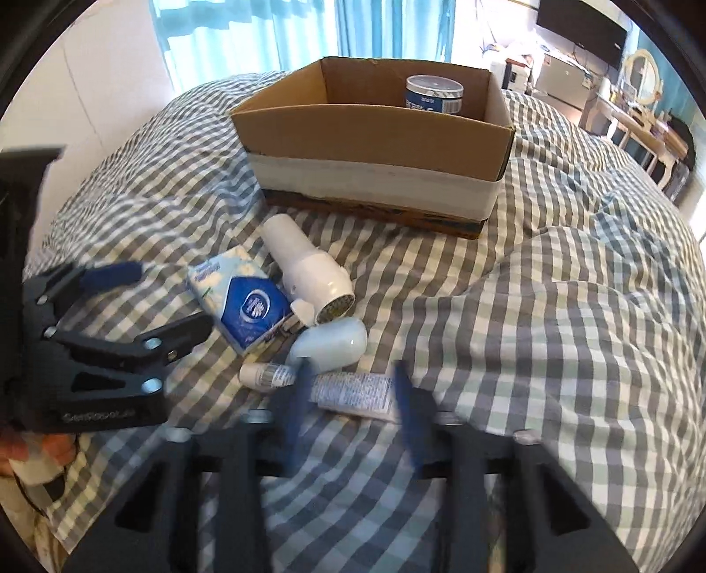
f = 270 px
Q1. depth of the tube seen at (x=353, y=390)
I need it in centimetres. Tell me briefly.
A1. Depth: 15 cm.

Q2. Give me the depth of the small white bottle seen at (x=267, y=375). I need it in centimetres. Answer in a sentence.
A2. Its depth is about 17 cm.

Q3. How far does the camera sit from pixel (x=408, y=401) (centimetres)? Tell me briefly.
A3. 9 cm, roughly.

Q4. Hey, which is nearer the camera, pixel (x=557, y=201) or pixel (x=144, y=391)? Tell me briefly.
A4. Pixel (x=144, y=391), it seems.

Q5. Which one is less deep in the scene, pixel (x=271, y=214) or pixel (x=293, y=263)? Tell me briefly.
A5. pixel (x=293, y=263)

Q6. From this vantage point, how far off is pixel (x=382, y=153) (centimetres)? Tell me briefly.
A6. About 17 cm.

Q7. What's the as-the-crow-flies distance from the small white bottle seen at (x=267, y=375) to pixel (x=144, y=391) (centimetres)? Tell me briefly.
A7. ~10 cm

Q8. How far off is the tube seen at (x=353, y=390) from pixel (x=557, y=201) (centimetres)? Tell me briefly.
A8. Somewhere around 28 cm.

